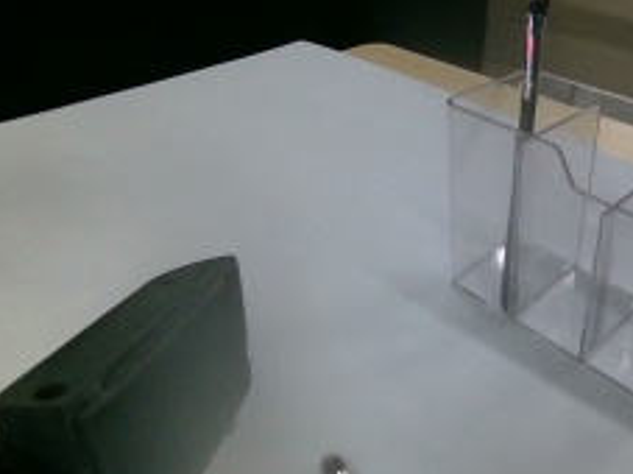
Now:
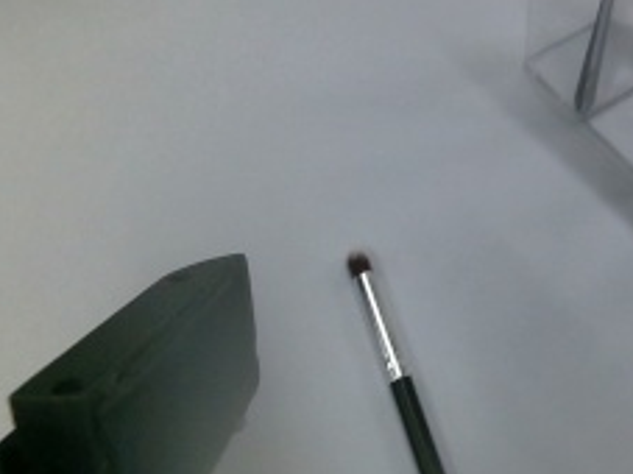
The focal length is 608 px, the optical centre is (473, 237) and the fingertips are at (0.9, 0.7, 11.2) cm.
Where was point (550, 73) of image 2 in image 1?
[475, 286]
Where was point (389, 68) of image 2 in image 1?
[334, 298]
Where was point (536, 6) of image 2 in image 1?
[457, 236]
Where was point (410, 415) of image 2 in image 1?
out of view
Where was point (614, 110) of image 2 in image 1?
[535, 306]
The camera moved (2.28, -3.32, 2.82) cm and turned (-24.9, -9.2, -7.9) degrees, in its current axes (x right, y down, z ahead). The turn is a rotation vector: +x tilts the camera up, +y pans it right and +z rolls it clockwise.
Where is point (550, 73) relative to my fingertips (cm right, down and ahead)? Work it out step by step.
In image 1: (475, 286)
Lens distortion: small
Without the rotation = (475, 286) rotated by (24.9, 9.2, 7.9) degrees = (590, 18)
Shift in y = 18 - 73 = -55 px
Pixels from centre = 18 - 237 = -219 px
Depth = (focal length * move down - pixels from centre * move ahead) / shift = (608 * (-3.32) - (-219) * 2.82) / (-55) = (-2018.56 - (-617.58)) / (-55) = -1400.98 / (-55) = 25.5 cm
Right of the camera = (x - centre x) * depth / focal length = (550 - 473) * 25.5 / 608 = 3.2 cm
Down from the camera = (y - centre y) * depth / focal length = (73 - 237) * 25.5 / 608 = -6.9 cm
Offset = (right, down, depth) - fingertips = (3.2, -6.9, 25.5) - (0.9, 0.7, 11.2) = (2.3, -7.6, 14.3) cm
Between the fingers? no
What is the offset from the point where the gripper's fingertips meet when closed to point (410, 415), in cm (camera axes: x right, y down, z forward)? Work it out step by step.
In image 1: out of view, so can't triangulate
Depth: about 18.7 cm
Right of the camera = (x - centre x) * depth / focal length = (410 - 473) * 18.7 / 608 = -1.9 cm
Down from the camera = (y - centre y) * depth / focal length = (415 - 237) * 18.7 / 608 = 5.5 cm
Offset = (right, down, depth) - fingertips = (-1.9, 5.5, 18.7) - (0.9, 0.7, 11.2) = (-2.8, 4.8, 7.5) cm
Between the fingers? no
